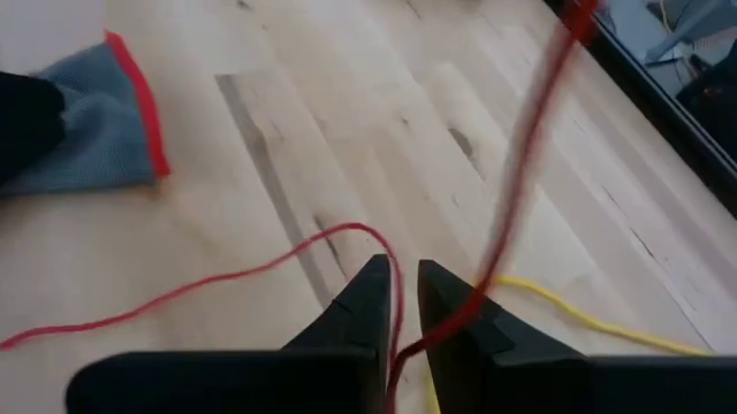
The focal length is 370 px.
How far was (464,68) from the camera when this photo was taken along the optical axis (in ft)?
0.954

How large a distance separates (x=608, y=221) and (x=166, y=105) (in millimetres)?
291

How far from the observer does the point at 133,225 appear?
0.161m

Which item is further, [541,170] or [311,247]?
[541,170]

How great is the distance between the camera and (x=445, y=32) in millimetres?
305

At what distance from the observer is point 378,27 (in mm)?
280

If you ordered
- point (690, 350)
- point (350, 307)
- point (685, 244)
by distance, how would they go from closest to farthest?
point (350, 307), point (690, 350), point (685, 244)

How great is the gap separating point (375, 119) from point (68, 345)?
0.611ft

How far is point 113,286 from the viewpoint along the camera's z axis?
14.8cm

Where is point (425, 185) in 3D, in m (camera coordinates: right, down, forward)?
(0.033, -0.014, 0.224)

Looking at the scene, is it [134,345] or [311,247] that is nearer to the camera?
[134,345]

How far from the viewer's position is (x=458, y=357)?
0.071m

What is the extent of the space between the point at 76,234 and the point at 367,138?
0.151 metres

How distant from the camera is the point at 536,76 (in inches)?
12.54

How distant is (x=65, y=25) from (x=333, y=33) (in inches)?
6.02

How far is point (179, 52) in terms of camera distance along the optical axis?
0.694ft

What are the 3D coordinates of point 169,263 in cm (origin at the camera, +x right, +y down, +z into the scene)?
(-8.6, 2.4, 15.9)

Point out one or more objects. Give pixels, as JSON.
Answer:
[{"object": "red cord", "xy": [230, 276]}]
